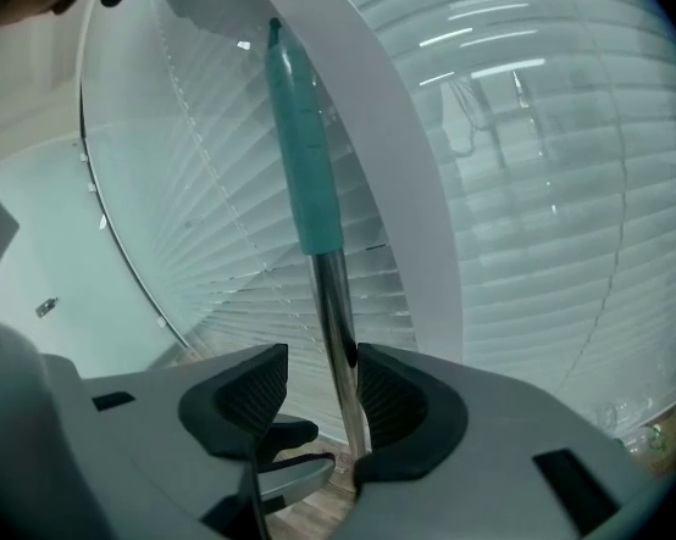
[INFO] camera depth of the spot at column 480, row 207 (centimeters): 8.9
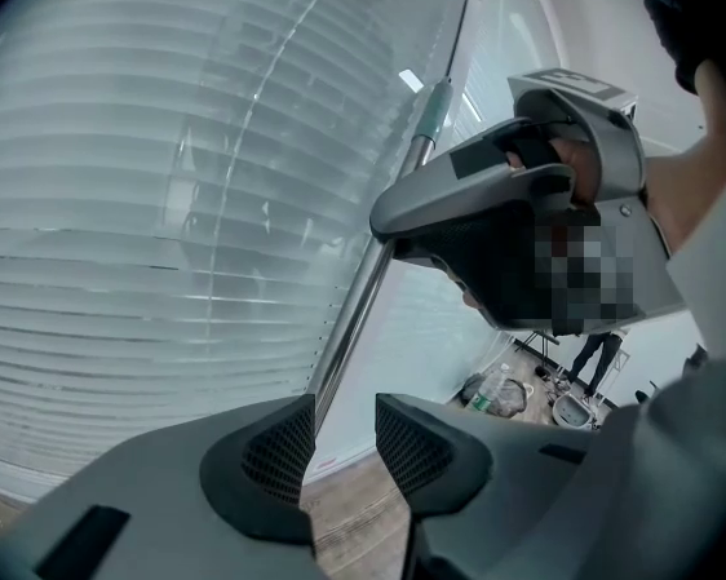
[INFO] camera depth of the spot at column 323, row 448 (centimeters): 33.7
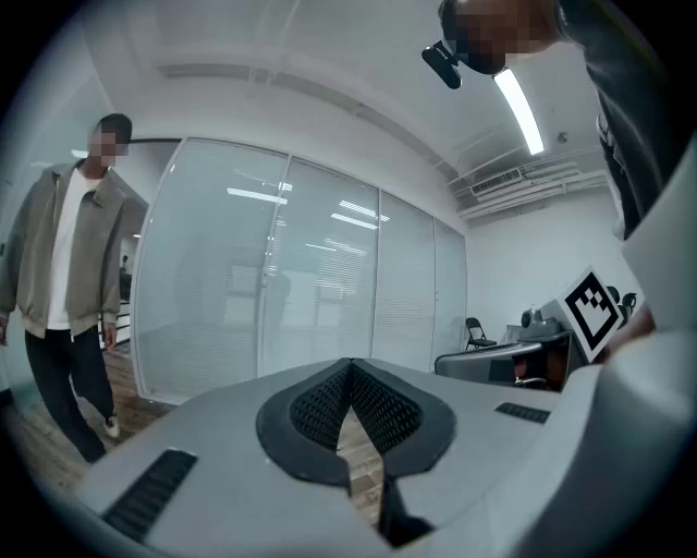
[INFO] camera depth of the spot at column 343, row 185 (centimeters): 166.7
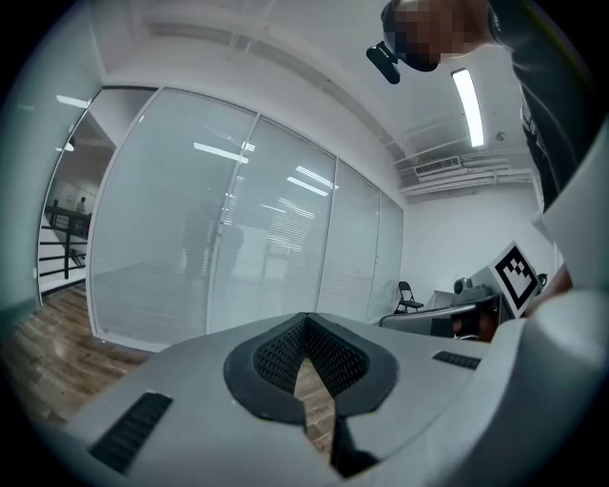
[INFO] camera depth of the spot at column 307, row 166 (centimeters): 150.8
